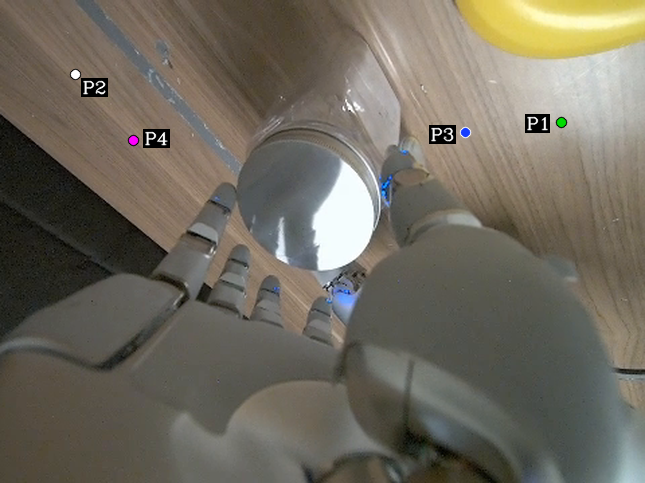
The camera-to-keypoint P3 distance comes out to 26.4 cm.
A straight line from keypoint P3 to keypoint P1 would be 6.1 cm long.
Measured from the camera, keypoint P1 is 25.0 cm away.
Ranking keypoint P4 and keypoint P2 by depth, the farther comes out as keypoint P4.
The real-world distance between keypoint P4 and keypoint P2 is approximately 7.2 cm.
